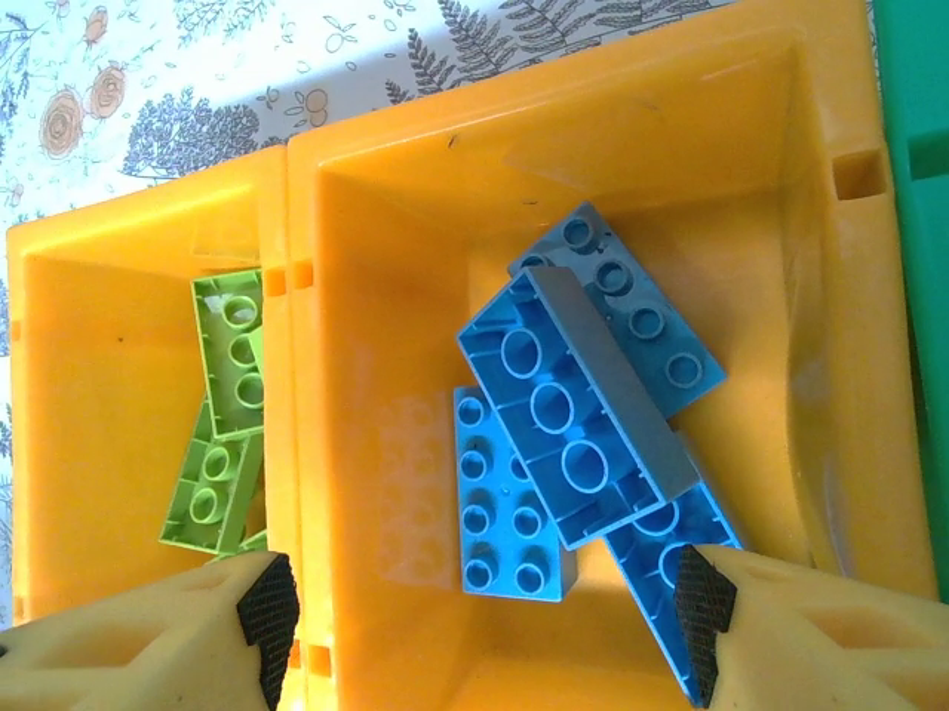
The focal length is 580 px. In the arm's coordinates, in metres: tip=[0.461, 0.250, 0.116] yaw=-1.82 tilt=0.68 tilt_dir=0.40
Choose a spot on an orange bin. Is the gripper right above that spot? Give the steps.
Orange bin: at (719, 132)
Spot straight below the gripper: (581, 515)
Error right in the picture ≈ 0.036 m
Error up in the picture ≈ 0.088 m
Picture right, in the arm's axes = (cos(yaw), sin(yaw)) = (cos(-1.82), sin(-1.82)) = (-0.247, -0.969)
Picture up, in the arm's axes = (-sin(yaw), cos(yaw)) = (0.969, -0.247)
Move = error right × picture right + error up × picture up = 0.036 × (-0.247, -0.969) + 0.088 × (0.969, -0.247) = (0.076, -0.057) m
Target = tip + move = (0.461, 0.250) + (0.076, -0.057) = (0.537, 0.193) m
Length of the move = √(0.076² + (-0.057)²) = 0.095 m
Lined up (within 0.02 m)? 0.095 ≥ 0.02, so no
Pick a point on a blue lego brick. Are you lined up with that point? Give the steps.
Blue lego brick: at (676, 369)
Spot straight below the gripper: (581, 515)
Error right in the picture ≈ 0.022 m
Error up in the picture ≈ 0.036 m
Picture right, in the arm's axes = (cos(yaw), sin(yaw)) = (cos(-1.82), sin(-1.82)) = (-0.247, -0.969)
Picture up, in the arm's axes = (-sin(yaw), cos(yaw)) = (0.969, -0.247)
Move = error right × picture right + error up × picture up = 0.022 × (-0.247, -0.969) + 0.036 × (0.969, -0.247) = (0.029, -0.030) m
Target = tip + move = (0.461, 0.250) + (0.029, -0.030) = (0.490, 0.220) m
Length of the move = √(0.029² + (-0.030)²) = 0.042 m
Lined up (within 0.02 m)? 0.042 ≥ 0.02, so no
